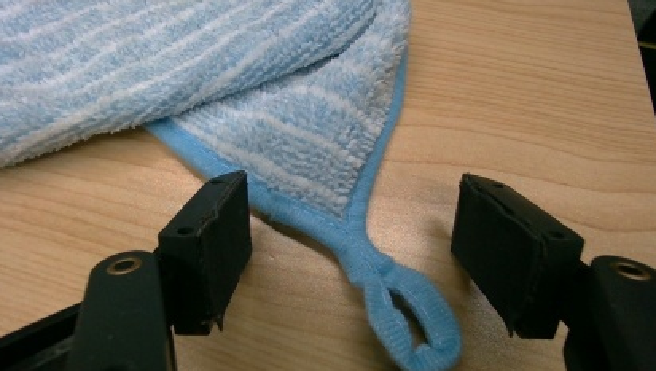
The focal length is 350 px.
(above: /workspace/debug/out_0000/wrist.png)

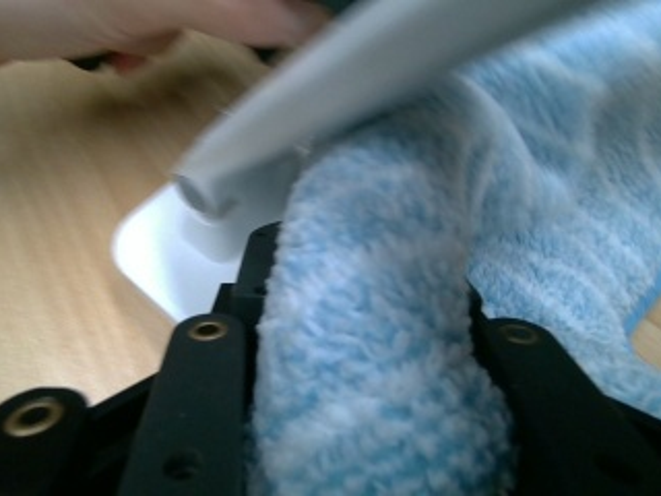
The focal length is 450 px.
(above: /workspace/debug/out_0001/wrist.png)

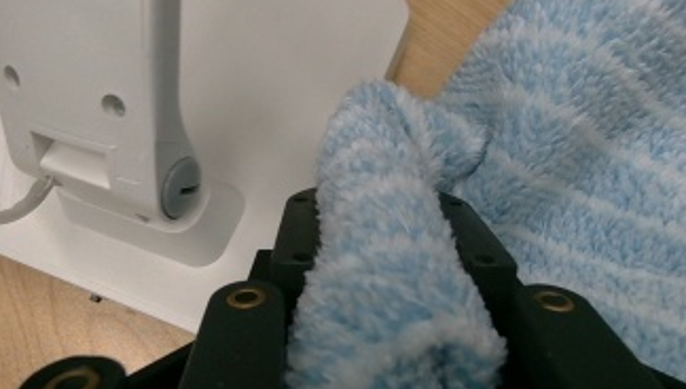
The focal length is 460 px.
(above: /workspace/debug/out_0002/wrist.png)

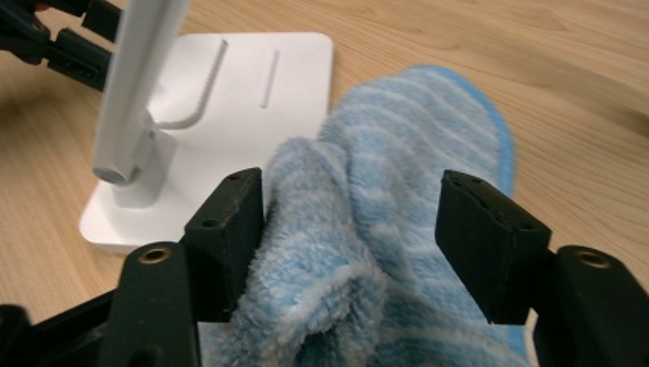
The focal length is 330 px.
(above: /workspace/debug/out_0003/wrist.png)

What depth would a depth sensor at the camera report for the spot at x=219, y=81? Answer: The depth is 8.6 inches.
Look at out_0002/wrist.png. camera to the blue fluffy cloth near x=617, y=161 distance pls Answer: About 4.6 inches.
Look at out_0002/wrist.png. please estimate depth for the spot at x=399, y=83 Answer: The spot at x=399, y=83 sits about 5.9 inches away.
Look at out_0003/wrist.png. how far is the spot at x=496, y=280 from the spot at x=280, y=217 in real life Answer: They're about 2.2 inches apart.
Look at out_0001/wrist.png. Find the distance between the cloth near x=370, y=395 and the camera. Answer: About 2.5 inches from the camera.
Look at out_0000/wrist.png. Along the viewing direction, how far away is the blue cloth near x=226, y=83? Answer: Depth: 4.9 inches.
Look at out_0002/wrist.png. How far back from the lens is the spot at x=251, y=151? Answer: Close to 5.7 inches.
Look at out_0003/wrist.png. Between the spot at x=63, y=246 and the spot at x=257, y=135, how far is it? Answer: approx 4.8 inches
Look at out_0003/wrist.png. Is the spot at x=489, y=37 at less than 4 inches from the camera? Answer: No
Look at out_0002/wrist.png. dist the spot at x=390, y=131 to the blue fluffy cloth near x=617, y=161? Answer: It's about 2.5 inches.
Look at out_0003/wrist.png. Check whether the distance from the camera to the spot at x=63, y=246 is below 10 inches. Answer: Yes
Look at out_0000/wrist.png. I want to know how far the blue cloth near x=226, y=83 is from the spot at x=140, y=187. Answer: I get 1.8 inches.
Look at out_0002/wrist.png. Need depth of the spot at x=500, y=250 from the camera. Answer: Depth: 3.2 inches.
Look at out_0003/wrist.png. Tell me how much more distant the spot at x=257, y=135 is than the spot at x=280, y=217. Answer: It's 3.9 inches deeper.
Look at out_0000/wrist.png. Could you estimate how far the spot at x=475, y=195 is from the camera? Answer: Around 3.3 inches.
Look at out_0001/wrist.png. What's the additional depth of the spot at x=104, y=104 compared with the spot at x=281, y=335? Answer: Roughly 4.9 inches.
